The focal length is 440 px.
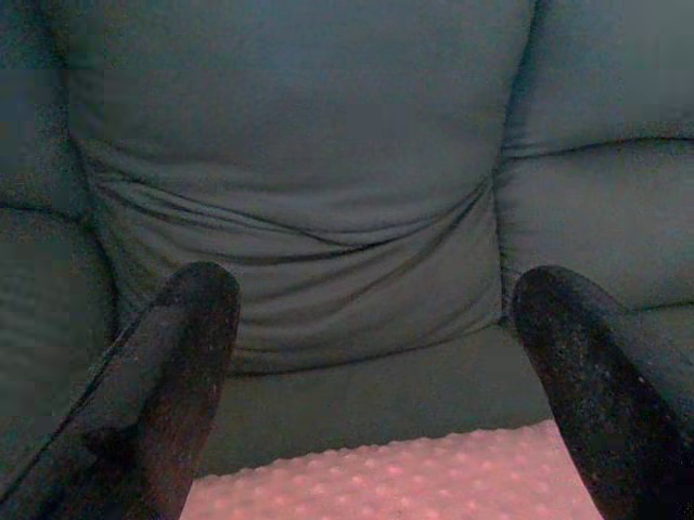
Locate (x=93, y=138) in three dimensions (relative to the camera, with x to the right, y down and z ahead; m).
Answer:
(-0.260, -0.123, 0.443)

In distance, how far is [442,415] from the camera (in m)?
0.466

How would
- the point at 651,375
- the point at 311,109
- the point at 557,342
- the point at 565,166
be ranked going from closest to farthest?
the point at 651,375 → the point at 557,342 → the point at 311,109 → the point at 565,166

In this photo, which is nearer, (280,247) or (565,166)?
(280,247)

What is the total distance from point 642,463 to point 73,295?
48.6cm

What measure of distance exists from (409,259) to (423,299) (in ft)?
0.175

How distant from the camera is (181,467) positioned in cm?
7.1

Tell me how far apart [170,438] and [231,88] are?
0.403 meters

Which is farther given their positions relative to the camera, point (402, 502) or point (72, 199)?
point (72, 199)

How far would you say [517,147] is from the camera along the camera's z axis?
1.985 ft

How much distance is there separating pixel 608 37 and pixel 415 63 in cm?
27.8

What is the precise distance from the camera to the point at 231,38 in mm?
398

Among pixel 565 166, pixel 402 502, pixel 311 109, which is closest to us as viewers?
pixel 402 502

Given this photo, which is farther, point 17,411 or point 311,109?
point 311,109

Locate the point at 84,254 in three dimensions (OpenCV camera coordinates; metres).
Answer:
(-0.287, -0.006, 0.471)

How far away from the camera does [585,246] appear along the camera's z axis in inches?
23.82

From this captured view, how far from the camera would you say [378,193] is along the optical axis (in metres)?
0.496

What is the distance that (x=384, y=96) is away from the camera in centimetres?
45.0

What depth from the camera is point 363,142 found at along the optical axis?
46.5 cm

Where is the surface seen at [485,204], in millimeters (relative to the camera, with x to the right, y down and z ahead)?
(182, -75, 596)

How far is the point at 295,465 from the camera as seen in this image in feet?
1.091

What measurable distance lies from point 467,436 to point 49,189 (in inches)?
19.33
